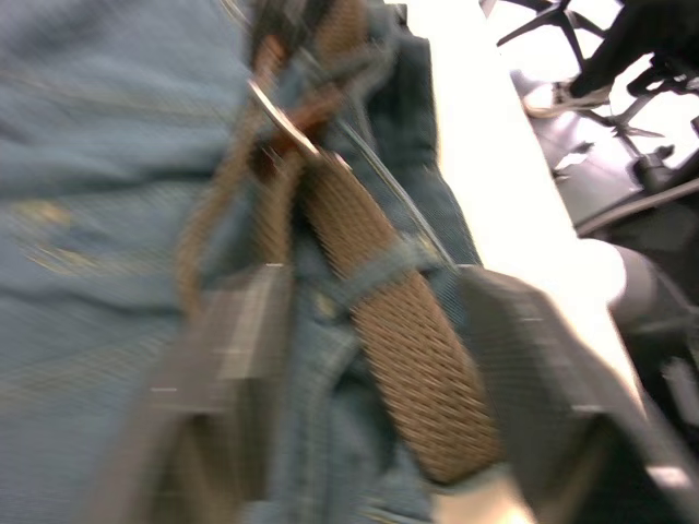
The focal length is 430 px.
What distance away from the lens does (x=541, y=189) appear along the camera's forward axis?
27.6 centimetres

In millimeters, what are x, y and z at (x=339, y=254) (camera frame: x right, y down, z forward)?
(-3, -2, 157)

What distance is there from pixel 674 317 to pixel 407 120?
303 mm

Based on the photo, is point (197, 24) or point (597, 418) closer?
point (597, 418)

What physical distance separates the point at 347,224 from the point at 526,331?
0.313ft

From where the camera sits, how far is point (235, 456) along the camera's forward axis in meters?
0.063

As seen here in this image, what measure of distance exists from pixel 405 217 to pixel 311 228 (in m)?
0.036

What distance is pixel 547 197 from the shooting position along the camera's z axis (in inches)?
10.76

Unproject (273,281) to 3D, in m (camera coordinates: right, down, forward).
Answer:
(-0.014, 0.004, 0.082)

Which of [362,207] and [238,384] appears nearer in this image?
[238,384]

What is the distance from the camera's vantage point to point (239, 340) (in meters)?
0.065

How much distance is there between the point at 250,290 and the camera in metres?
0.077

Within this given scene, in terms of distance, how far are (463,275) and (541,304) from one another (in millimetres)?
27

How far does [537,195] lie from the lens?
27.3 centimetres

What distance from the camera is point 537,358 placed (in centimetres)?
6.5

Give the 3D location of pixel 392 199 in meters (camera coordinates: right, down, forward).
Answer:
(0.018, -0.024, 0.168)

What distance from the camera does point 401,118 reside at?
238 millimetres

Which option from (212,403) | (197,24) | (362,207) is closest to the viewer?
(212,403)

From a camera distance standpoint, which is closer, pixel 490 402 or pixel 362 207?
pixel 490 402

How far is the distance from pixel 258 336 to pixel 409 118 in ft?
0.657

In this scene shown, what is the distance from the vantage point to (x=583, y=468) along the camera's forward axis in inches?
2.37

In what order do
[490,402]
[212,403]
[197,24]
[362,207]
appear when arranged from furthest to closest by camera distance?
1. [197,24]
2. [362,207]
3. [490,402]
4. [212,403]
